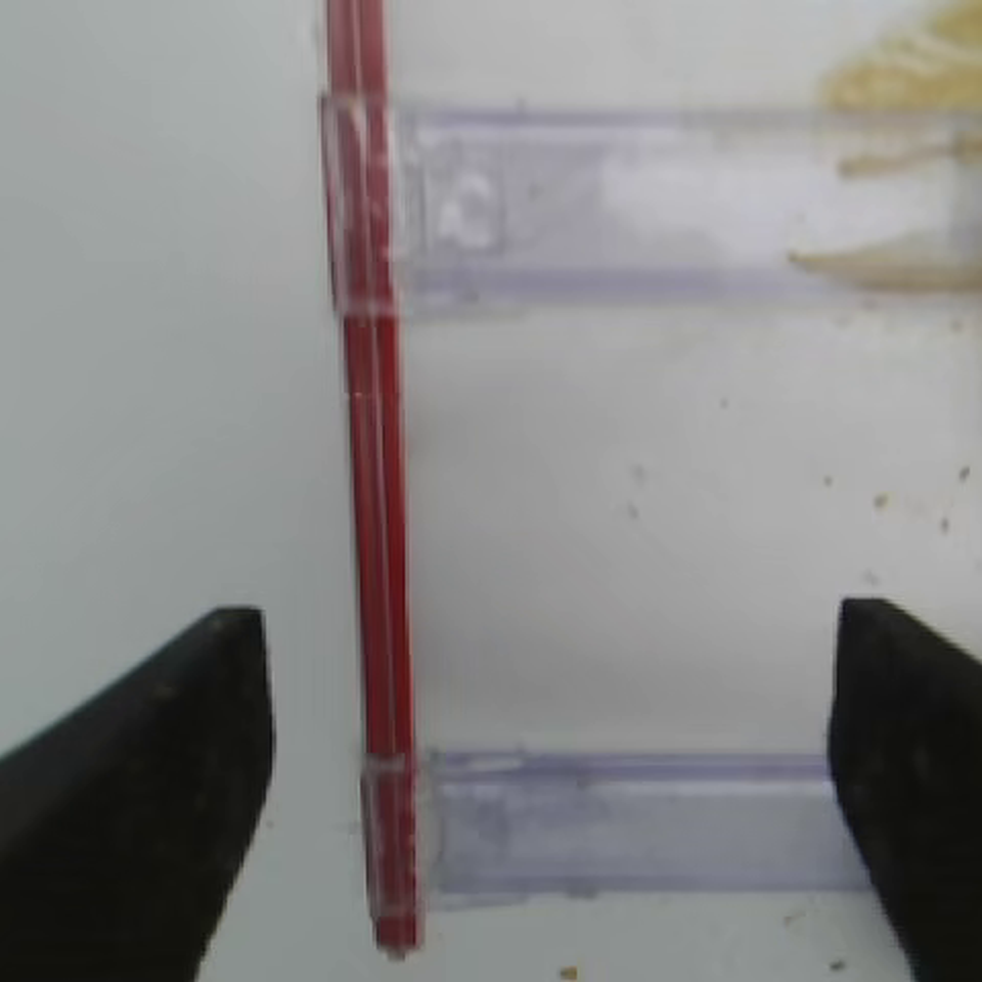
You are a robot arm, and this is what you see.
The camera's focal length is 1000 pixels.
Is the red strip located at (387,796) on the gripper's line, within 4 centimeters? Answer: No.
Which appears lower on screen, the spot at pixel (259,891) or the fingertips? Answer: The spot at pixel (259,891).
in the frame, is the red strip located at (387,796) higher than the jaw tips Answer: No.
